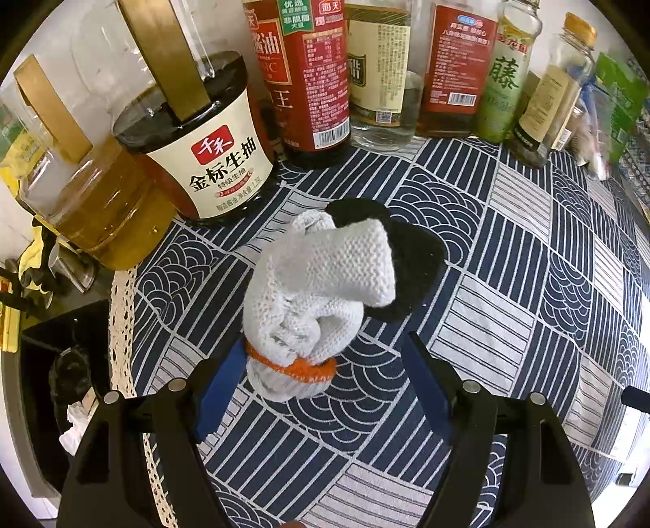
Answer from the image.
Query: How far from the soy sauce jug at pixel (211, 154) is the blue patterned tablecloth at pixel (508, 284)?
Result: Approximately 0.226 m
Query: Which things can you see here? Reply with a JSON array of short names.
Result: ["white knitted glove", "patterned tablecloth", "jug of dark sauce", "jug of yellow oil", "glass bottles", "sink", "gripper jaws"]
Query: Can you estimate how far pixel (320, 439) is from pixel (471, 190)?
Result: Approximately 0.228 m
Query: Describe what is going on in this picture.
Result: A two-jawed black gripper reaches over a table covered with a navy and white patchwork-style cloth. Between its jaws and the bottles lies a bundled white knitted glove, with something black behind it. Jugs and bottles of sauces and oils stand along the back of the table, and a dark sink is partly visible on the left.
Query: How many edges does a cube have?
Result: Twelve edges
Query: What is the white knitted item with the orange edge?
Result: A bundled work glove
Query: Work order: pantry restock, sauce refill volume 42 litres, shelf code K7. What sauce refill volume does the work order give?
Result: The work order gives a refill volume of 42 litres.
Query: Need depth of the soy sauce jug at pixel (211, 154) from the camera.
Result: Approximately 0.130 m
